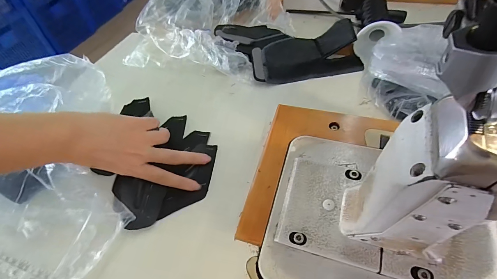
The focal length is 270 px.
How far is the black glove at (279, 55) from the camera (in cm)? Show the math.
Edges: (213, 34), (354, 27)
True size ≈ 26.8 cm
Size in pixels = √((354 - 213)² + (34 - 27)²) = 141 px
Distance from the camera = focal length × true size / size in pixels = 270 × 26.8 / 141 = 51.3 cm
